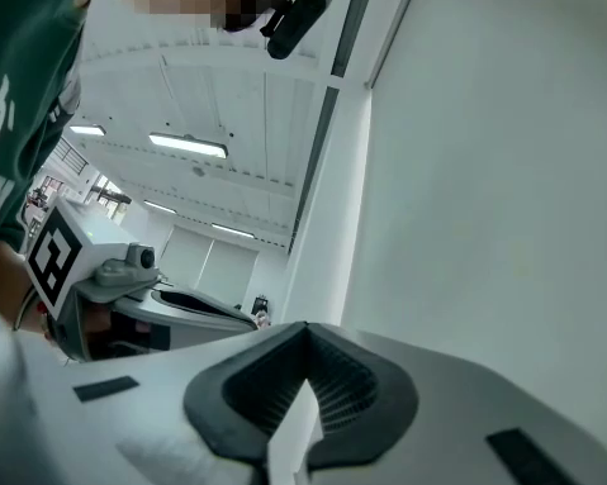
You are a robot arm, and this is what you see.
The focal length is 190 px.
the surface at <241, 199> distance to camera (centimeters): 331.0
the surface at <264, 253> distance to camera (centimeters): 491.6
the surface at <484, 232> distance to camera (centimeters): 16.1
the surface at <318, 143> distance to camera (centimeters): 169.4
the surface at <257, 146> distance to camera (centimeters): 208.2
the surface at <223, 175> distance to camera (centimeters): 267.4
